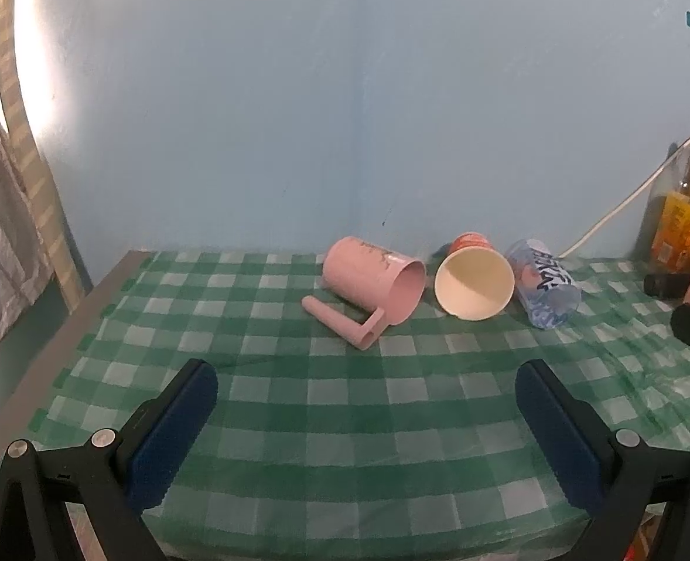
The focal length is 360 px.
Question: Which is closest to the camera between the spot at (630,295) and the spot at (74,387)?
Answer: The spot at (74,387).

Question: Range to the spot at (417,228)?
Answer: 50.1 centimeters.

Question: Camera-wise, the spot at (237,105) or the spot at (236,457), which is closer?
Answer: The spot at (236,457).

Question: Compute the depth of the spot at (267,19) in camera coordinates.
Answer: 34.8 centimeters.

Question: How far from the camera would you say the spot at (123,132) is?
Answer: 42.2 centimeters.

